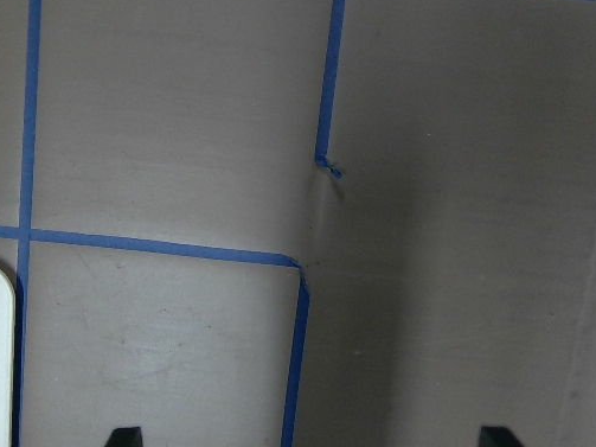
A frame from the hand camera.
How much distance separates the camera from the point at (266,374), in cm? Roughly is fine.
47 cm
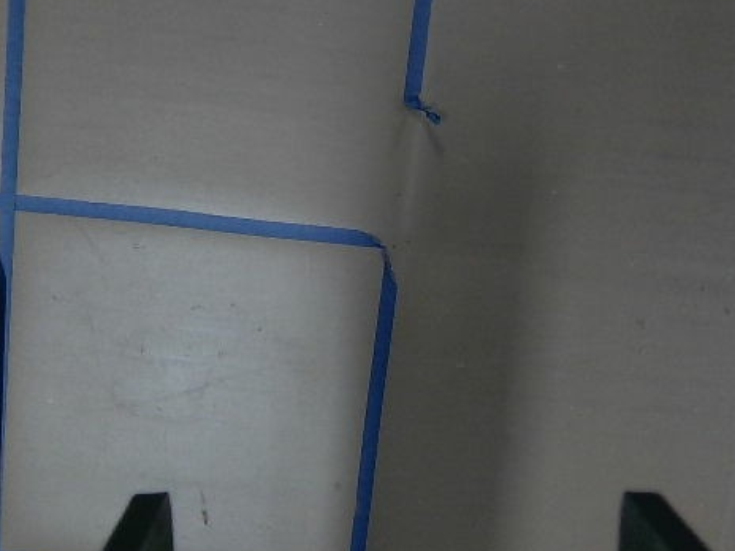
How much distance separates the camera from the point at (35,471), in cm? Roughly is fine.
48 cm
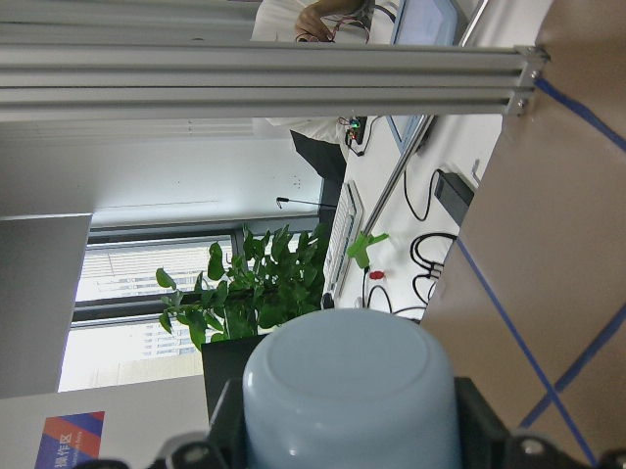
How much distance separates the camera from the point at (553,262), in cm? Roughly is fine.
47 cm
